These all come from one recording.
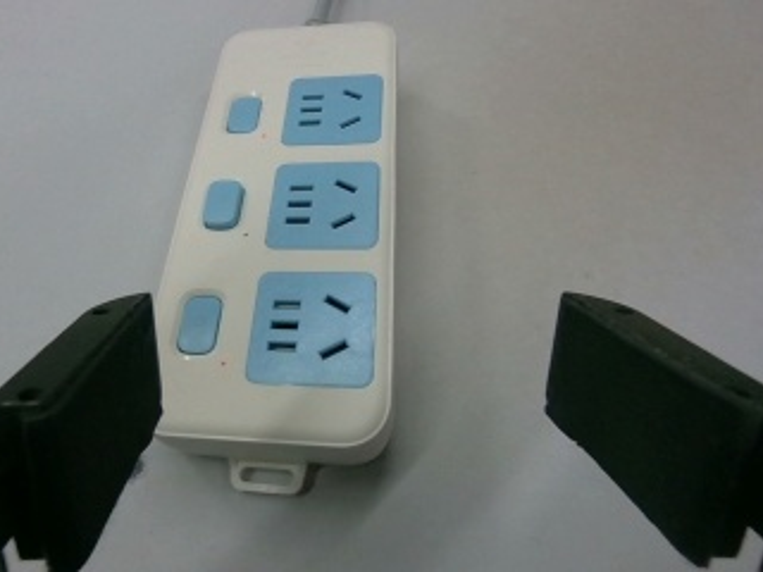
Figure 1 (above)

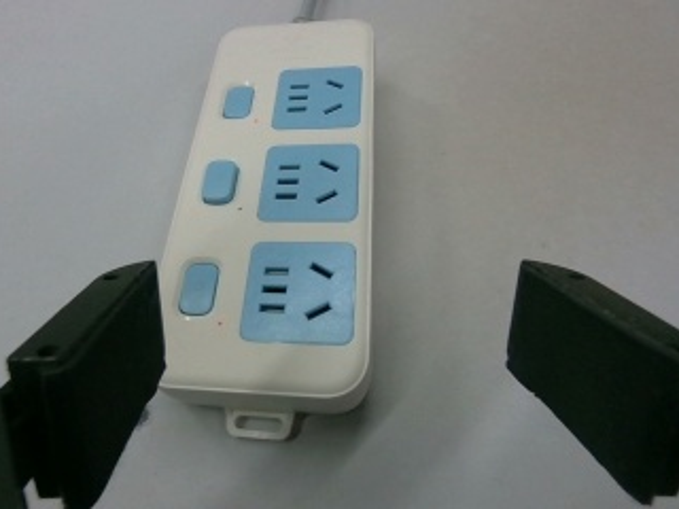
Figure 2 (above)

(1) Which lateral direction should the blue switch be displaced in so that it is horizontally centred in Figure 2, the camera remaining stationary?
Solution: Right
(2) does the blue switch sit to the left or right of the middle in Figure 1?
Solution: Left
